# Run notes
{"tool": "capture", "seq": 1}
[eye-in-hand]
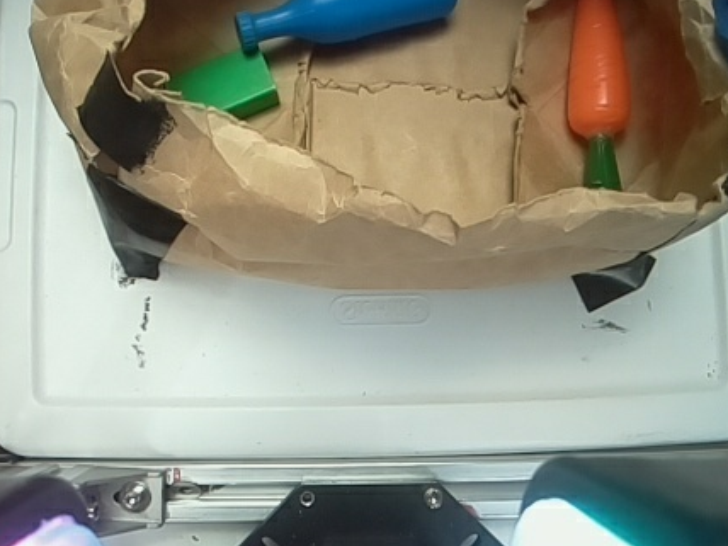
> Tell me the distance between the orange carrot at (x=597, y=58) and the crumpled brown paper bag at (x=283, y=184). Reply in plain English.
Straight-line distance, the orange carrot at (x=597, y=58) to the crumpled brown paper bag at (x=283, y=184): 205 mm.
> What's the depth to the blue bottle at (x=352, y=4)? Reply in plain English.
The distance between the lens and the blue bottle at (x=352, y=4) is 276 mm.
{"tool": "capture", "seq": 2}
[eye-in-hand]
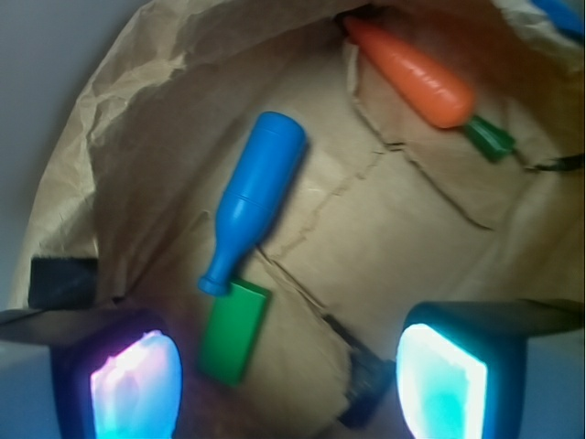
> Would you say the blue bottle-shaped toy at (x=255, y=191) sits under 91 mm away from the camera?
No
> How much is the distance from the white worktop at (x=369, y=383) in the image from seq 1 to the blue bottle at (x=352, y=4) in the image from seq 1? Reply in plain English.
Going straight from the white worktop at (x=369, y=383) in the image from seq 1 to the blue bottle at (x=352, y=4) in the image from seq 1 covers 185 mm.
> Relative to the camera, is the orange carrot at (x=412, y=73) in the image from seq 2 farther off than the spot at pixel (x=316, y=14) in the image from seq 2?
Yes
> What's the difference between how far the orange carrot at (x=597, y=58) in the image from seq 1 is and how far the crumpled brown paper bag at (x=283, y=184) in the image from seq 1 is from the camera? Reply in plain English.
The offset in depth of the orange carrot at (x=597, y=58) in the image from seq 1 relative to the crumpled brown paper bag at (x=283, y=184) in the image from seq 1 is 126 mm.
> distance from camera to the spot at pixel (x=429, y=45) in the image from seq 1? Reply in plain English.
The spot at pixel (x=429, y=45) in the image from seq 1 is at a depth of 307 mm.
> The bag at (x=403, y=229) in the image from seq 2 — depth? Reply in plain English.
Relative to the camera, the bag at (x=403, y=229) in the image from seq 2 sits at a depth of 189 mm.
